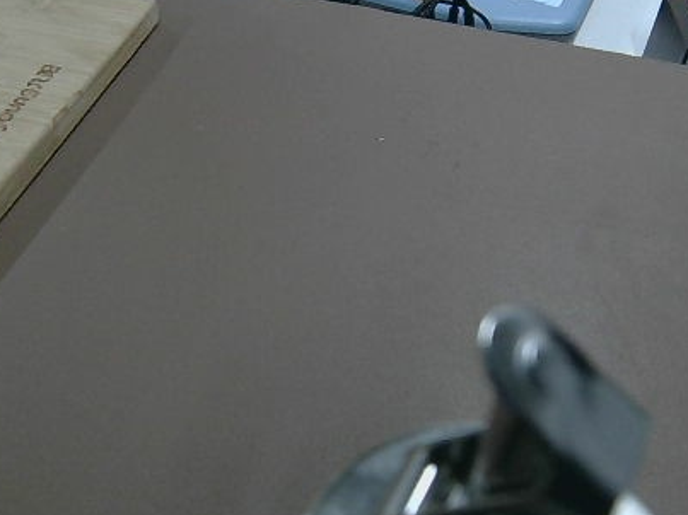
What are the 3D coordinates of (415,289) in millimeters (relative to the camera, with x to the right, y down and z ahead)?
(31, 14, 345)

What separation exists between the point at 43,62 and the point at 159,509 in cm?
26.1

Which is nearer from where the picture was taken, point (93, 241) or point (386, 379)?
point (386, 379)

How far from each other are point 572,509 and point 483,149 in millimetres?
283

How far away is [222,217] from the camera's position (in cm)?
36.9

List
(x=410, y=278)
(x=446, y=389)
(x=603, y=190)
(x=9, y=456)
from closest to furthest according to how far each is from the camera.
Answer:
(x=9, y=456) → (x=446, y=389) → (x=410, y=278) → (x=603, y=190)

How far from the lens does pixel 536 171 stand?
0.402 meters

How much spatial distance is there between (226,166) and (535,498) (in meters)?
0.274

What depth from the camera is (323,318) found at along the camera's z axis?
33.2 cm

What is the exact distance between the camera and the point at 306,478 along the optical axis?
283mm

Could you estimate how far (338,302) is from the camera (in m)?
0.338

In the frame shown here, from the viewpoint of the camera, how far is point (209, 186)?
0.384m

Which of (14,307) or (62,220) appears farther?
(62,220)

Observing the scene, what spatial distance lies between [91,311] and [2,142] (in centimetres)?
10.7

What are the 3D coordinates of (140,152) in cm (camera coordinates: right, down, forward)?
(-10.3, -5.3, 39.8)

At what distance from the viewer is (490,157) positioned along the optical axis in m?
0.408

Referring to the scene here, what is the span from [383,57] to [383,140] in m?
0.079

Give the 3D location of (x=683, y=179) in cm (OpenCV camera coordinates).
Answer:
(17.2, -4.0, 40.1)

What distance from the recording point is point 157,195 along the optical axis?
1.238ft

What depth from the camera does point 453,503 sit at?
0.622 ft

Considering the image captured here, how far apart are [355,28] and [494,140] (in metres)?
0.129

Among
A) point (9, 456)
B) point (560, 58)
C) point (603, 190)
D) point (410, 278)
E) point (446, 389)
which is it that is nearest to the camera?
point (9, 456)

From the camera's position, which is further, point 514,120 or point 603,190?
point 514,120
